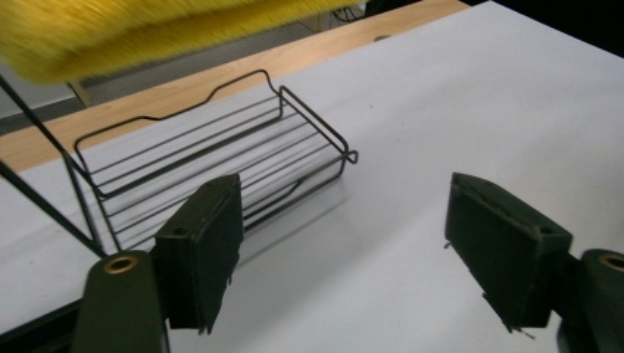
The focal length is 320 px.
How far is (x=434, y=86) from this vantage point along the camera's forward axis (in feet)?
1.390

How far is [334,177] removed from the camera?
1.029ft

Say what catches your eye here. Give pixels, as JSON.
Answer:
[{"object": "towel", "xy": [147, 28]}]

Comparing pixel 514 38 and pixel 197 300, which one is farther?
pixel 514 38

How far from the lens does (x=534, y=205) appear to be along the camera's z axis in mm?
303

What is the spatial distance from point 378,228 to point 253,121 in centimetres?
18.5

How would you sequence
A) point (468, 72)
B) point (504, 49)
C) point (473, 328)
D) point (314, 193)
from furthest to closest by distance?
1. point (504, 49)
2. point (468, 72)
3. point (314, 193)
4. point (473, 328)

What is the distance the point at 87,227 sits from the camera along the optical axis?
0.873ft

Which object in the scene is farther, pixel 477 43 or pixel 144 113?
pixel 477 43

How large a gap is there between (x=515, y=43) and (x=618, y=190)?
0.299 metres

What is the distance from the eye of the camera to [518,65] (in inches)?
18.37

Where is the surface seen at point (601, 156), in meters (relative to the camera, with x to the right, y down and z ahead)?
(0.321, -0.021, 0.350)

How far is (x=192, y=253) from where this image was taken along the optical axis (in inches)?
2.64

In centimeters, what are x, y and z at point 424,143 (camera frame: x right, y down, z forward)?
(12.6, -3.6, 35.2)

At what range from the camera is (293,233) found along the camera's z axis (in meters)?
0.275

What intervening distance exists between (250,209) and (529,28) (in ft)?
1.893

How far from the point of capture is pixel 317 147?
34.0 cm

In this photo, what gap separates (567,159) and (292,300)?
0.332 m
